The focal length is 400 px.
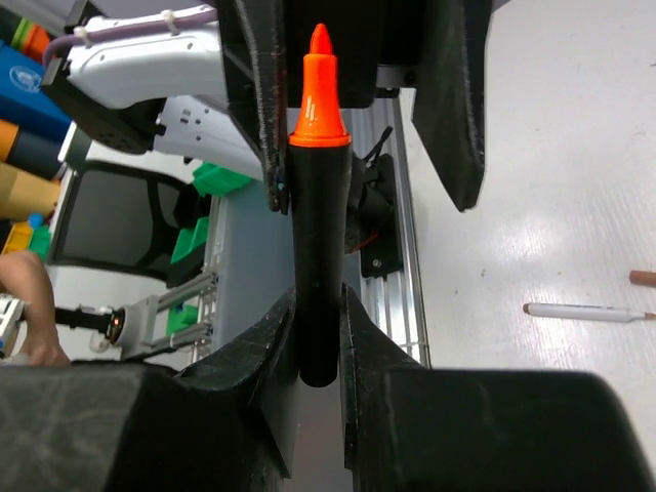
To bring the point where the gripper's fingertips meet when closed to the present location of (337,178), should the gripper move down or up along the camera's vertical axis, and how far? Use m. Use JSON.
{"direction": "up", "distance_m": 0.036}

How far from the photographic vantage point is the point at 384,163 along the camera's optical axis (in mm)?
647

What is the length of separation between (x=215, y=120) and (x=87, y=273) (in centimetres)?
129.6

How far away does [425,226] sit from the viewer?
22.32 inches

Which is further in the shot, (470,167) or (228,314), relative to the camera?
(228,314)

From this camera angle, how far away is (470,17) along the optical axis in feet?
0.363

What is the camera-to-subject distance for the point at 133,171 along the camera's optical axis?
151.5 cm

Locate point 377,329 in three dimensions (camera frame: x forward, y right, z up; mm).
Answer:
(100, 10, -21)

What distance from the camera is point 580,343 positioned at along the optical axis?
39.0 centimetres

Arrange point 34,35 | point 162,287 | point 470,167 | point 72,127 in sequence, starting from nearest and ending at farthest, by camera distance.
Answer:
point 470,167 → point 72,127 → point 162,287 → point 34,35

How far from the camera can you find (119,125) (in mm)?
399

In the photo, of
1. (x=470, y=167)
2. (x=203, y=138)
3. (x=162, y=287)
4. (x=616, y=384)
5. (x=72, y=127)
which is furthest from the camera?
(x=162, y=287)

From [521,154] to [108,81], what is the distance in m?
0.455

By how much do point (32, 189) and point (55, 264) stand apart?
113.4 cm

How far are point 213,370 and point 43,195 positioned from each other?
2561 millimetres

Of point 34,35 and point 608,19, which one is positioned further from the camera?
point 34,35

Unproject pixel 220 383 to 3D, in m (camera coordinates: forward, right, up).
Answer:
(0.065, -0.019, -0.023)

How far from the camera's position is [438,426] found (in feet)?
0.103

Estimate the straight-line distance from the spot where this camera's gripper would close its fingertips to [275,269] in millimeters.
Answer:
646

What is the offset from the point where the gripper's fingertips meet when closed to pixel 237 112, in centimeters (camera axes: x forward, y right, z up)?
(0.4, -3.2, 6.9)

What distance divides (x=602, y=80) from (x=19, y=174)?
254.1cm

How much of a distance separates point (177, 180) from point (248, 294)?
95.9 centimetres

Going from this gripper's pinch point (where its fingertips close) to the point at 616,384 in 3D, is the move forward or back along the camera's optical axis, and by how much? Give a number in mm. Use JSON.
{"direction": "forward", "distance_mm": 211}

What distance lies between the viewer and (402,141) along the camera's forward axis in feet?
2.140

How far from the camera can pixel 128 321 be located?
1017mm

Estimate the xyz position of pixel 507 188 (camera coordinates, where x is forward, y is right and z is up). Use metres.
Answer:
(0.496, 0.213, 0.069)

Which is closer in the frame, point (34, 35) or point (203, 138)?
point (203, 138)
